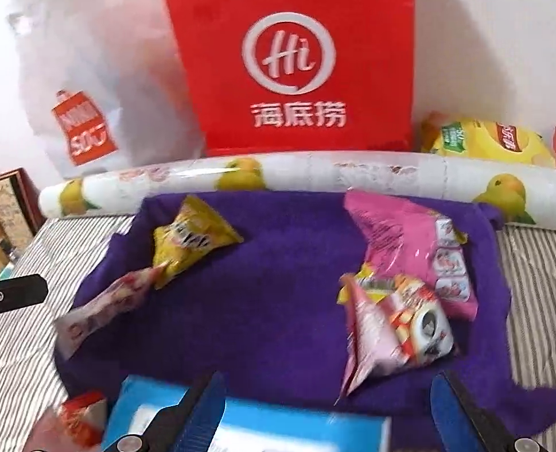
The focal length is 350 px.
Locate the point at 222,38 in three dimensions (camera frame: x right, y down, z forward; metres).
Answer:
(-0.057, -0.179, 0.300)

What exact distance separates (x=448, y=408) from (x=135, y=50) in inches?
15.93

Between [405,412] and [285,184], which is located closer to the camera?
[405,412]

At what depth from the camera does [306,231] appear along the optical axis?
0.328m

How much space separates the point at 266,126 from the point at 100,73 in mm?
193

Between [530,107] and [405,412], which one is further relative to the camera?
[530,107]

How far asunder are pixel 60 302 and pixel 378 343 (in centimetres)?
33.7

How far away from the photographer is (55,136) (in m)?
0.398

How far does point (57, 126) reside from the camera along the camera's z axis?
0.386 meters

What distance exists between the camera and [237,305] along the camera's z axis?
0.284 meters

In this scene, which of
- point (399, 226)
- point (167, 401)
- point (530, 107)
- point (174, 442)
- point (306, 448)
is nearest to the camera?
point (174, 442)

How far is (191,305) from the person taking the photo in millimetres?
291

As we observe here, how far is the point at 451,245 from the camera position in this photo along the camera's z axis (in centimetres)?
23.5

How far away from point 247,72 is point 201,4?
8.5 cm

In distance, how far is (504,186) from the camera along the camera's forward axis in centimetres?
26.7

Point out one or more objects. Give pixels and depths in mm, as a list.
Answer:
- red paper bag (299, 36): 284 mm
- pink-and-red snack packet (396, 335): 184 mm
- large pink packet (413, 243): 230 mm
- purple towel (264, 317): 270 mm

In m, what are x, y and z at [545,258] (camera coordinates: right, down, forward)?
(0.253, 0.022, 0.265)

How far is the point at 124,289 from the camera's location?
0.879 feet
